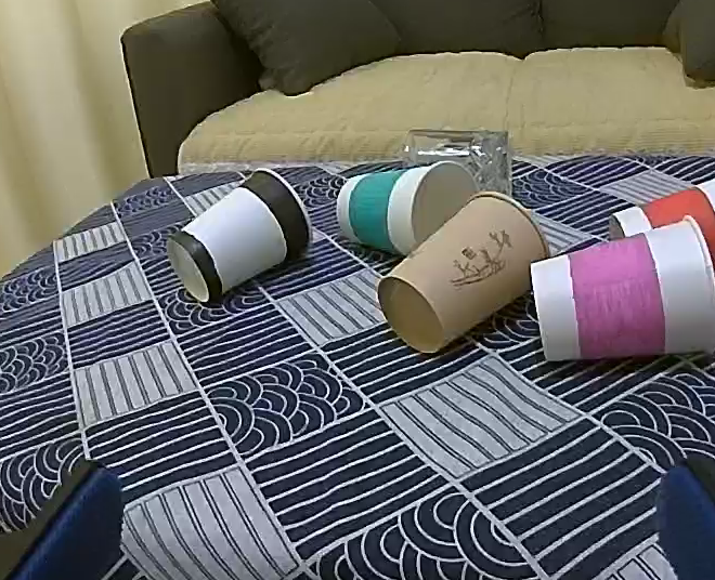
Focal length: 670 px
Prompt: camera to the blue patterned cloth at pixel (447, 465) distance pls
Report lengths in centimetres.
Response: 29.3 cm.

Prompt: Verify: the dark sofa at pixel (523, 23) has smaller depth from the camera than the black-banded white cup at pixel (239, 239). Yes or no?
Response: No.

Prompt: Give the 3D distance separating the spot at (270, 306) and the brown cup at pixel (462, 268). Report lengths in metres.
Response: 0.156 m.

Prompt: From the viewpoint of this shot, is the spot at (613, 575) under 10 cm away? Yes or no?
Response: No.

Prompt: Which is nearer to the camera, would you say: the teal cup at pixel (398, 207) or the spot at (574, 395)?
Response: The spot at (574, 395).

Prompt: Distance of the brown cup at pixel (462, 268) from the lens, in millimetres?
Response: 364 mm.

